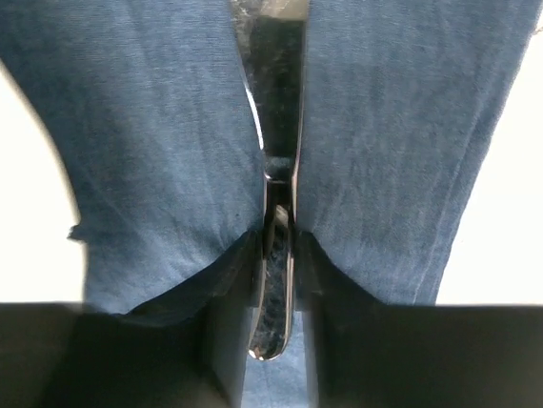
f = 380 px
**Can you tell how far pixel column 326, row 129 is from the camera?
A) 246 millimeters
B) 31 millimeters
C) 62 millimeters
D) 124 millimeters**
D)

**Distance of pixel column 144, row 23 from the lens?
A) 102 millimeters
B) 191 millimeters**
A)

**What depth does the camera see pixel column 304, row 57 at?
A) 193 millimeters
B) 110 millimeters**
B)

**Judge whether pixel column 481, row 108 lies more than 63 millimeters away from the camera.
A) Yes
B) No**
A)

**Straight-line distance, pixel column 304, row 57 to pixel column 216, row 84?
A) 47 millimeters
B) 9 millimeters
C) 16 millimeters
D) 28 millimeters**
D)

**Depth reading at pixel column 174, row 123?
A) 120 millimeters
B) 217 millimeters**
A)

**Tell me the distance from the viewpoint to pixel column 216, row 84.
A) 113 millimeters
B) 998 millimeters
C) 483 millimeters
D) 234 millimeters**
A)

